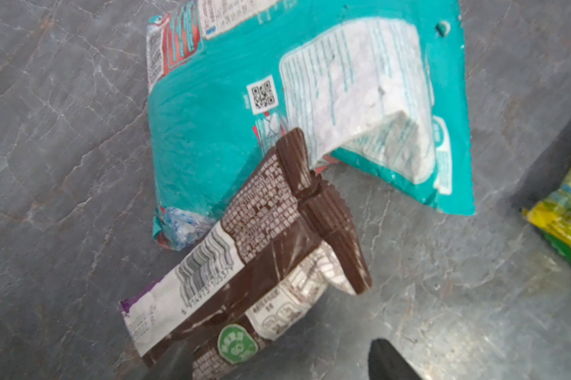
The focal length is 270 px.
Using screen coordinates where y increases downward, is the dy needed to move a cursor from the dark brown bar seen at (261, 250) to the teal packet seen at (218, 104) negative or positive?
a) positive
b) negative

b) negative

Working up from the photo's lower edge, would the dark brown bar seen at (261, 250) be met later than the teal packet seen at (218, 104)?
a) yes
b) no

b) no

